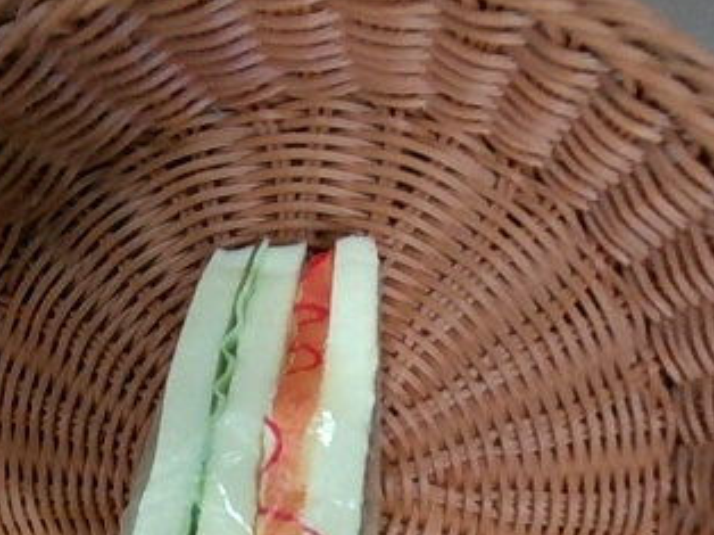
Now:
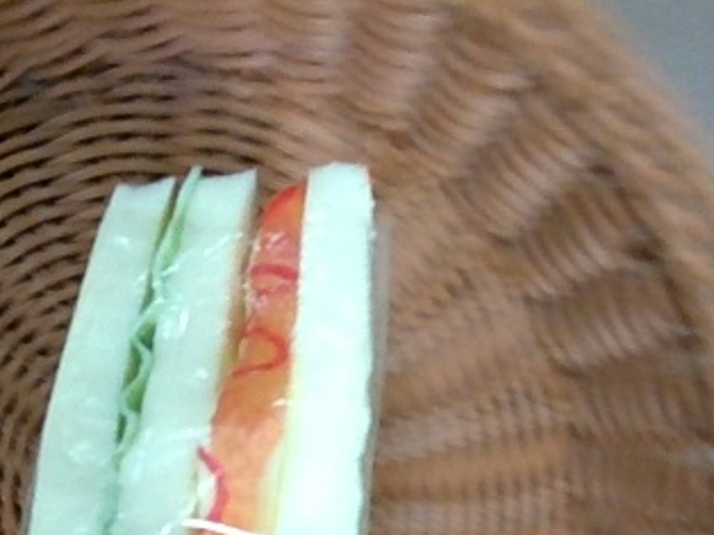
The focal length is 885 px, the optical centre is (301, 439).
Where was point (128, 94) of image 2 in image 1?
[301, 123]
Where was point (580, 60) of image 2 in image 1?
out of view
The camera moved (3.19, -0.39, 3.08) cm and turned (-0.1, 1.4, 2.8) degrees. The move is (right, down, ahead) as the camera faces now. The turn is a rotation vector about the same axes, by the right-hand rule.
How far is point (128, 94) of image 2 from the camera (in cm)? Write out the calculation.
In image 1: (301, 123)
Lens distortion: small
Without the rotation = (301, 123) rotated by (0.1, -1.4, -2.8) degrees = (264, 122)
Shift in x = 264 - 128 = 136 px
Pixels from centre = 264 - 301 = -37 px
Depth = (focal length * move right - pixels from centre * move ahead) / shift = (885 * 3.19 - (-37) * 3.08) / 136 = (2823.15 - (-113.96)) / 136 = 2937.11 / 136 = 21.6 cm
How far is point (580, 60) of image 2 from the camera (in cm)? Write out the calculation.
In image 1: out of view, so can't triangulate
Estimated depth ≈ 16.7 cm
